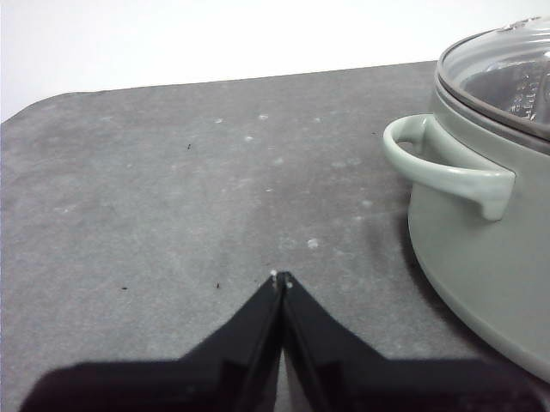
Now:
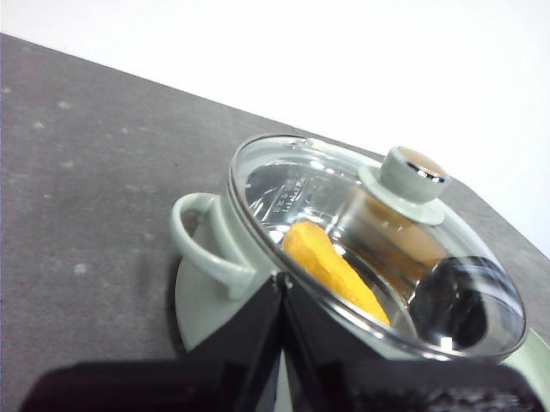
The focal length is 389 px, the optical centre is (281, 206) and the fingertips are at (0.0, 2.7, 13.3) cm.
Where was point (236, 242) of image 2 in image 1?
[474, 148]
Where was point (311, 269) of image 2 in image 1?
out of view
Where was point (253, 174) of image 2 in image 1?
[470, 87]
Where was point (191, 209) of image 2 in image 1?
[404, 136]
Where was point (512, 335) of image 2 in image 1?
out of view
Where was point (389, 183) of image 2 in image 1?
out of view
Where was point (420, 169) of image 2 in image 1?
out of view
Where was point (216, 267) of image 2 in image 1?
[458, 178]
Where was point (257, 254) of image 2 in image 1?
[510, 151]
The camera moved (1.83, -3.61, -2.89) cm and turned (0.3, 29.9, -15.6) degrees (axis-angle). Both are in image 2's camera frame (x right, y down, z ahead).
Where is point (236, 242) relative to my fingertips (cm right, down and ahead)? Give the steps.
Match in image 1: (474, 148)
Lens distortion: small
Without the rotation = (474, 148) rotated by (-0.3, -29.9, 15.6) degrees = (266, 178)
Parallax in y = 178 − 242 = -64 px
Pixels from centre = 178 − 206 = -28 px
Depth = (focal length × move down − pixels from centre × move ahead) / parallax = (389 × (-3.61) − (-28) × (-2.89)) / (-64) = (-1404.29 − 80.92) / (-64) = -1485.21 / (-64) = 23.2 cm
Right of the camera = (x − centre x) × depth / focal length = (236 − 281) × 23.2 / 389 = -2.7 cm
Down from the camera = (y − centre y) × depth / focal length = (242 − 206) × 23.2 / 389 = 2.1 cm
Offset = (right, down, depth) − fingertips = (-2.7, 2.1, 23.2) − (0.0, 2.7, 13.3) = (-2.7, -0.6, 9.9) cm
Between the fingers? no
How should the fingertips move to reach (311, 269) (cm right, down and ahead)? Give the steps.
Match in image 1: out of view, so can't triangulate
Estimated depth ≈ 32.5 cm
Right of the camera = (x − centre x) × depth / focal length = (311 − 281) × 32.5 / 389 = 2.5 cm
Down from the camera = (y − centre y) × depth / focal length = (269 − 206) × 32.5 / 389 = 5.3 cm
Offset = (right, down, depth) − fingertips = (2.5, 5.3, 32.5) − (0.0, 2.7, 13.3) = (2.5, 2.6, 19.2) cm
Between the fingers? no
